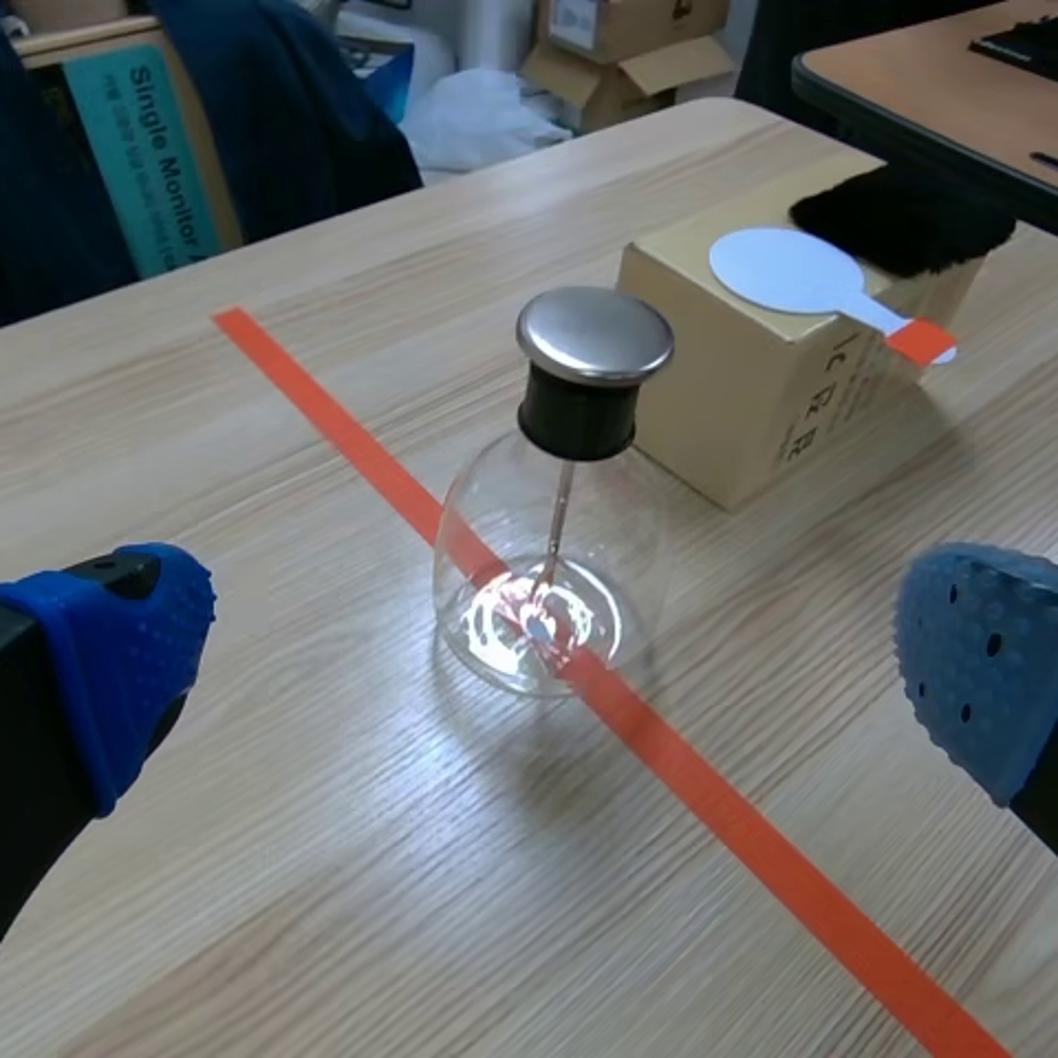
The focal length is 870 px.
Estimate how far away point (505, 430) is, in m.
0.47
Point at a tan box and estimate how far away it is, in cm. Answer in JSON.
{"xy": [609, 31], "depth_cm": 205.1}
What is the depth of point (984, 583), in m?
0.09
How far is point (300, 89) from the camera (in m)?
0.61
